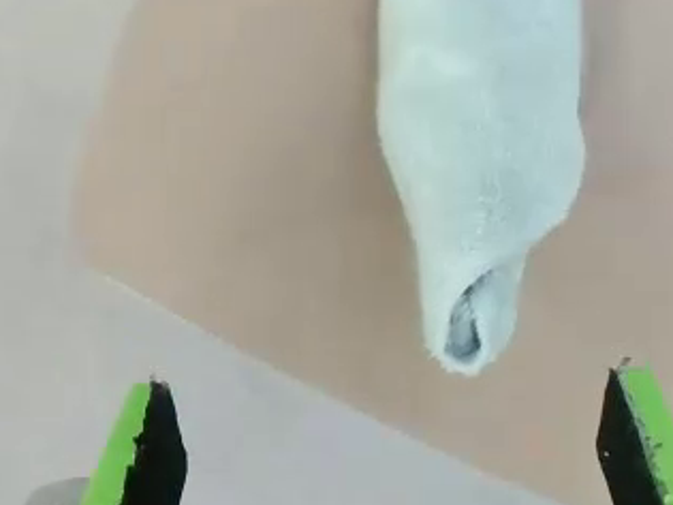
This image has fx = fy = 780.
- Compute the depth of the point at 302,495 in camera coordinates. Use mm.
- roughly 1558 mm
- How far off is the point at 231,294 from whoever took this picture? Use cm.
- roughly 45.2 cm
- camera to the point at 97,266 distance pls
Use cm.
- roughly 46.6 cm
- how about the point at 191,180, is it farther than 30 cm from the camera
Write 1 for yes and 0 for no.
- 1
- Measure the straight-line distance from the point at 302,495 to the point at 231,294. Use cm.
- roughly 120.6 cm
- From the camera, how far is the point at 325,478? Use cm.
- roughly 152.7 cm
